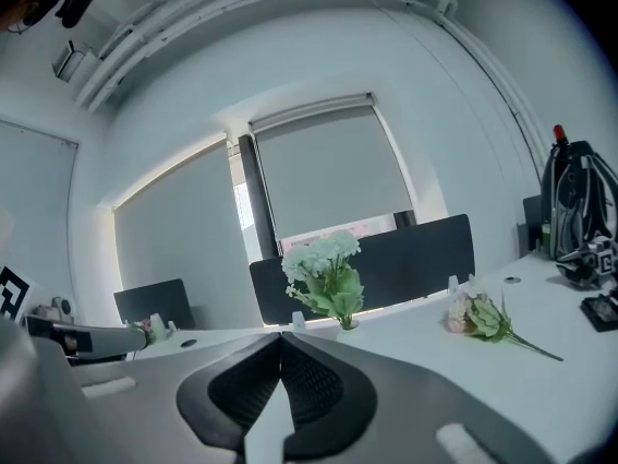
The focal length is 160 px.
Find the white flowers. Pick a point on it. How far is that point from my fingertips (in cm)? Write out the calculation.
Where the fingertips would meet: pixel (276, 330), depth ~ 10.7 cm
White flowers: pixel (325, 264), depth ~ 24.1 cm
Forward = object depth - fingertip depth = 24.1 - 10.7 = 13.4 cm
Right of the fingertips ~ 6.5 cm
Down from the fingertips ~ -3.5 cm
Straight-line distance = sqrt(forward**2 + right**2 + down**2) = sqrt(13.4**2 + 6.5**2 + (-3.5)**2) = 15.3 cm
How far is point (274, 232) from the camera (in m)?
0.852
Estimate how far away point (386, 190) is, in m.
0.687
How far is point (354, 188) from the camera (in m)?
0.716
